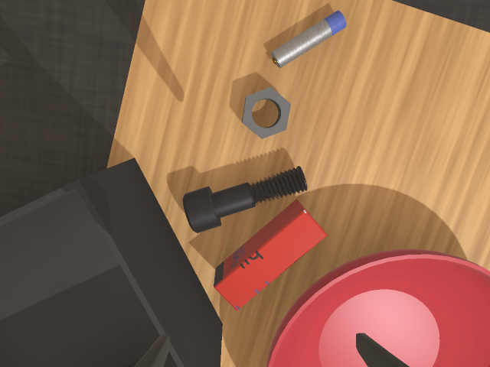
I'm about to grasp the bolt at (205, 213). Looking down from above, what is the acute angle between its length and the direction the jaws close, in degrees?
18 deg.
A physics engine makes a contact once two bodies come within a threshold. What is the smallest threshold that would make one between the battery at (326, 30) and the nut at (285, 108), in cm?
1.3 cm.
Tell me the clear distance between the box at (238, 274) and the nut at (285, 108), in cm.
4.4 cm.
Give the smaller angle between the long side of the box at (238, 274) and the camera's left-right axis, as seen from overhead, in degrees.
41 deg.
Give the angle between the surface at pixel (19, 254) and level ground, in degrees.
0 deg.
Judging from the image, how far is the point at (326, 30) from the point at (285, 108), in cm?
4.9 cm.
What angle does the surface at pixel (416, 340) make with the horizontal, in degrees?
0 deg.
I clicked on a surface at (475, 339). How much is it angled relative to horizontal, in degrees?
31 deg.
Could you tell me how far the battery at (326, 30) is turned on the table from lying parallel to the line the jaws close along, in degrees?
32 deg.
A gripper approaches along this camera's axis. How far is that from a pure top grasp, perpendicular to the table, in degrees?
10 deg.
